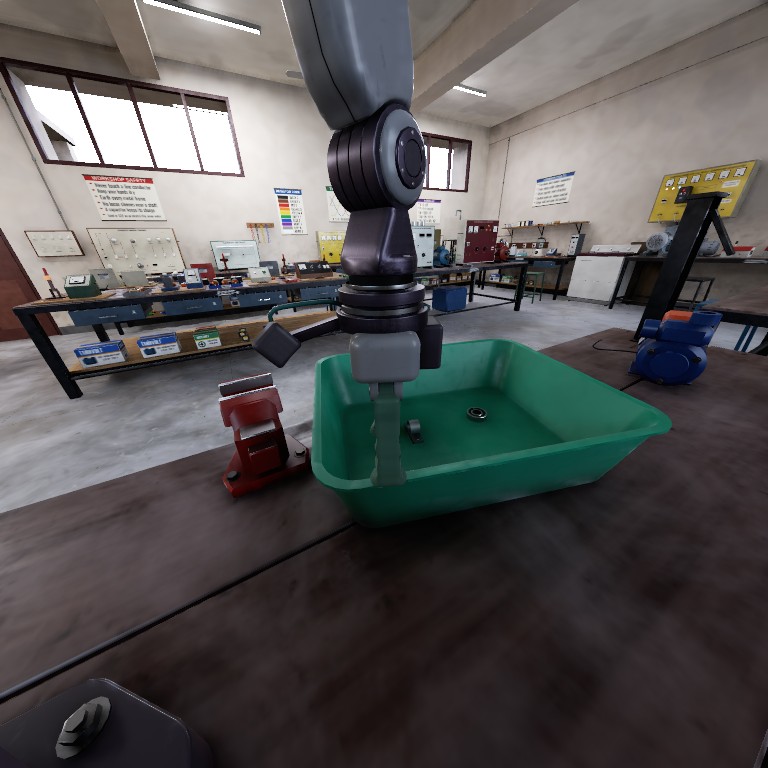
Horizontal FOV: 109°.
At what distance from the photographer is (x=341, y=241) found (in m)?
5.674

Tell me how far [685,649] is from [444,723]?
22.1cm

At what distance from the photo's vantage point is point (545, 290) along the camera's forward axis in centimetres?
637.0

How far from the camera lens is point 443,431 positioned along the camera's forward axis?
1.693 ft

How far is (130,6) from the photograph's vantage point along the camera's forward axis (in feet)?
8.889

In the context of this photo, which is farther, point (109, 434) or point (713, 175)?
point (713, 175)

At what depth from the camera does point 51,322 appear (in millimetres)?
4273

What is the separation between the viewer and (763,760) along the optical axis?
196mm

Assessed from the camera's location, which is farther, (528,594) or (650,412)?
(650,412)

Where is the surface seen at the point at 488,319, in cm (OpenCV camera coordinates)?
(170.1, -105.0, 441.9)

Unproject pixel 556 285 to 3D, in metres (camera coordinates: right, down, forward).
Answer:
(3.522, -2.011, 5.542)

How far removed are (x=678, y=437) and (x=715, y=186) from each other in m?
6.033

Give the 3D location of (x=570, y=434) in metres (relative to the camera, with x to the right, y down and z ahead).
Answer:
(0.323, 0.088, 0.471)

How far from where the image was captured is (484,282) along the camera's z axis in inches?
280.10

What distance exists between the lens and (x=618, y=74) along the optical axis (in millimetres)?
4468

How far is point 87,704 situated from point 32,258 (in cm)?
650.6

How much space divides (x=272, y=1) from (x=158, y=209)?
309.9 centimetres

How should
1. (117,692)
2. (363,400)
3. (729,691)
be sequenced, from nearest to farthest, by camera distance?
(117,692)
(729,691)
(363,400)

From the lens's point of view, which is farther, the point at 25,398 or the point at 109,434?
the point at 25,398

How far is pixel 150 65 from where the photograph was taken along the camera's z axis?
3567 mm

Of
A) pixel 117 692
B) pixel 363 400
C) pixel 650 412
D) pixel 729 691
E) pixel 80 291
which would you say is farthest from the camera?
pixel 80 291

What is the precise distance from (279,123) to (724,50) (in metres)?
6.381

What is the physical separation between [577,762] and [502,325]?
4.374 metres
